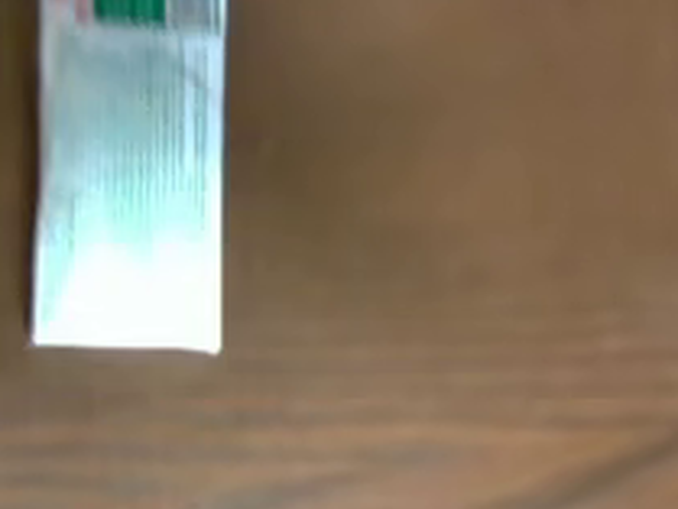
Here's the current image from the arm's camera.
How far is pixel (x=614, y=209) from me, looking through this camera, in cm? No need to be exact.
34 cm from the camera.

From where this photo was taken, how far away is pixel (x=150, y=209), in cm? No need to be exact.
Pixel (x=150, y=209) sits about 27 cm away.

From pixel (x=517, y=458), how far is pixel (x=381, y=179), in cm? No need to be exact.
Roughly 9 cm.

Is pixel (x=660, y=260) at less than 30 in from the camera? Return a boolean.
True

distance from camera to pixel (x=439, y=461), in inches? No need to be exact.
Around 12 in.

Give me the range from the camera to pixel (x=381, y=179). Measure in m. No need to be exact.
Depth: 0.32 m.

